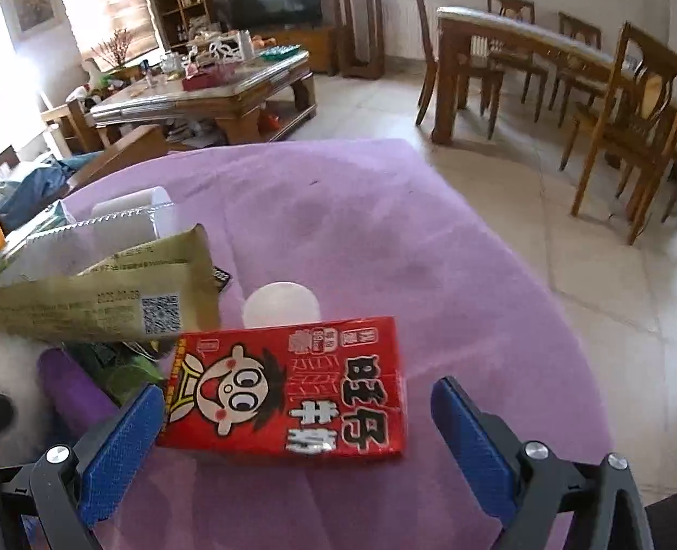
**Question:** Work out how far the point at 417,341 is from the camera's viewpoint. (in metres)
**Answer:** 0.153 m.

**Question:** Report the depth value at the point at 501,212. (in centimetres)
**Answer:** 132.3 cm.

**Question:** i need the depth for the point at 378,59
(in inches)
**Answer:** 98.2 in.

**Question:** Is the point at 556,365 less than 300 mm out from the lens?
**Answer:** Yes.

